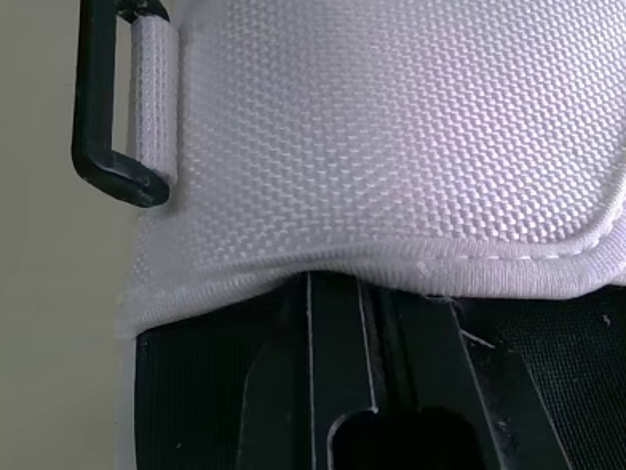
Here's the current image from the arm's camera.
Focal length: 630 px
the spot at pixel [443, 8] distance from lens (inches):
3.6
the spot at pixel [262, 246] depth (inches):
3.1
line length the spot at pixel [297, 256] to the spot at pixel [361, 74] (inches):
1.1
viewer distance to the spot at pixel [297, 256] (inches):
3.0
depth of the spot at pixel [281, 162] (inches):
3.3
